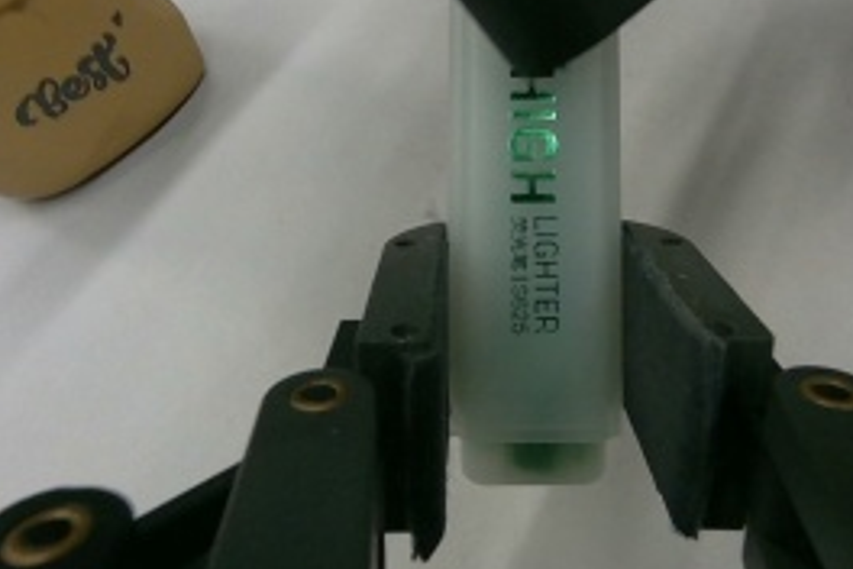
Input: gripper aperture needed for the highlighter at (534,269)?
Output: 2 centimetres
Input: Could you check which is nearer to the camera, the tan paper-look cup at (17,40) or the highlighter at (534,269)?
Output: the highlighter
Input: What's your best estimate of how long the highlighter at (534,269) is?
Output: 5 centimetres
